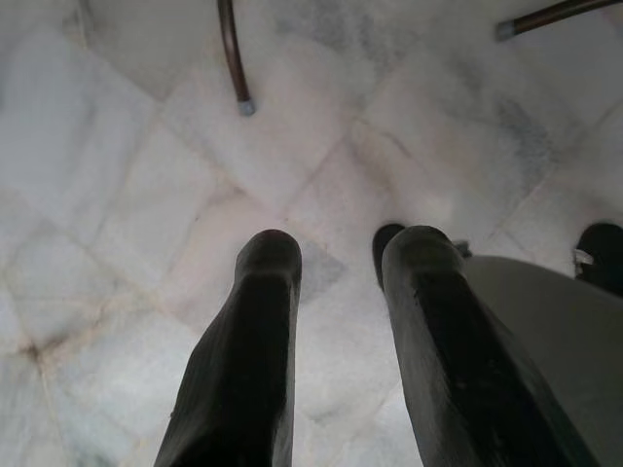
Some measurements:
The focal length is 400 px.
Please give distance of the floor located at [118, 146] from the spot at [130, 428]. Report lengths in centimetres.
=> 46.8 cm
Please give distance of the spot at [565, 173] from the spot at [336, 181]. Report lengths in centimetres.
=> 32.9 cm
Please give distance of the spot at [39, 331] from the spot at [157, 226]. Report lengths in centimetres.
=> 28.2 cm
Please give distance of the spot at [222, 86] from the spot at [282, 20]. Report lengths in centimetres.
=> 13.2 cm
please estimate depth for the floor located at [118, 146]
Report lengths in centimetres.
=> 62.7 cm
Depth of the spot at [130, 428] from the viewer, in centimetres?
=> 65.9 cm
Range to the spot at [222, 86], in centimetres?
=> 60.3 cm
